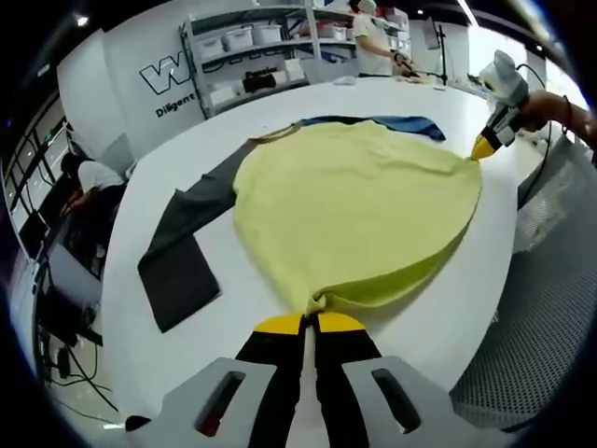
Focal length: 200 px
Query: Which is closer to the camera if you compare the point at (328, 82) and the point at (140, 301)?
Result: point at (140, 301)
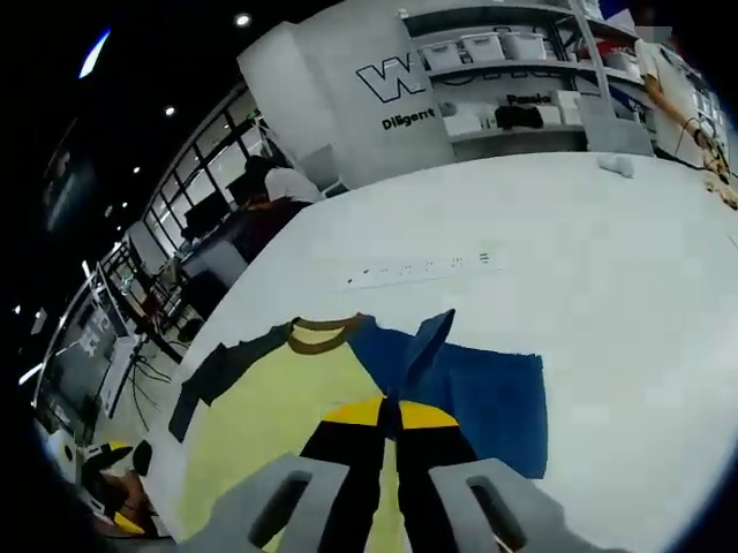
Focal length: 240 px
Query: Which is closer to the camera if you compare the point at (361, 237) and the point at (221, 189)?
Result: point at (361, 237)
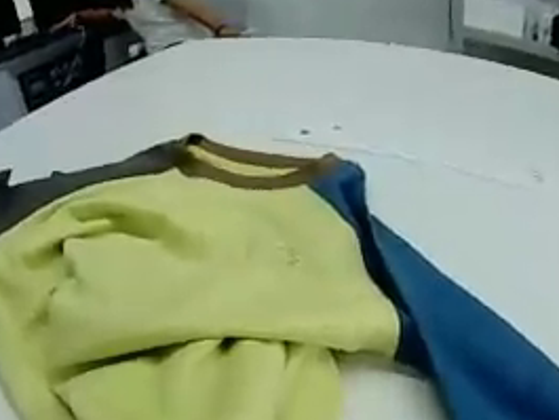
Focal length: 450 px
Query: Which is closer to the camera if you compare the point at (110, 277) and the point at (49, 357)?
Result: point at (49, 357)
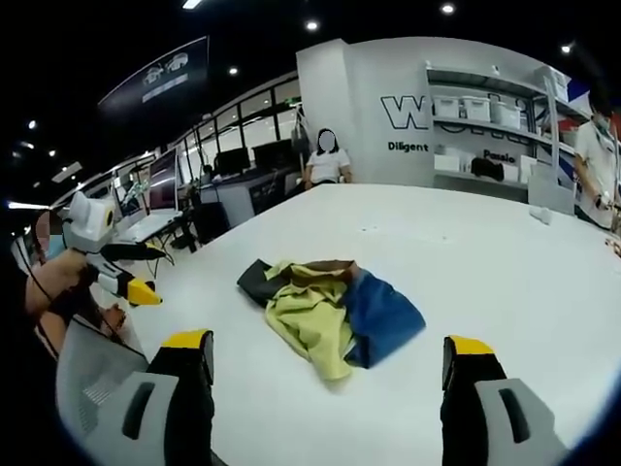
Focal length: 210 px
Query: Which is closer to the camera if you compare the point at (369, 282) and the point at (173, 349)?
Result: point at (173, 349)
